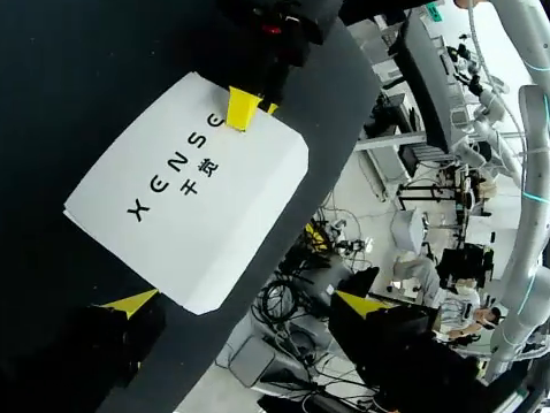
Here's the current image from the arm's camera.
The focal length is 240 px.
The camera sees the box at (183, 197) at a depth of 18.4 centimeters.
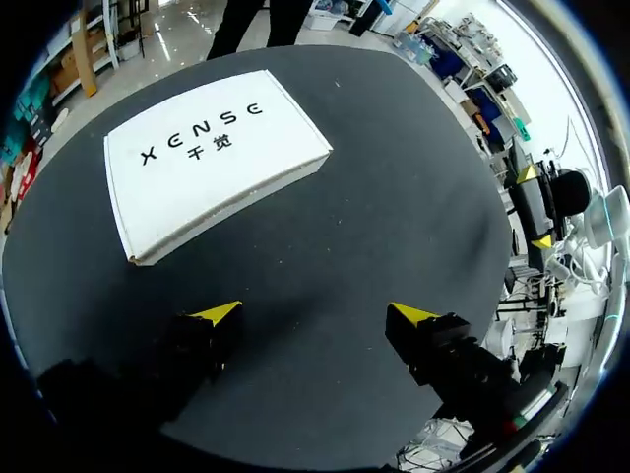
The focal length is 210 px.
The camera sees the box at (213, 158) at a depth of 13.7 centimeters.
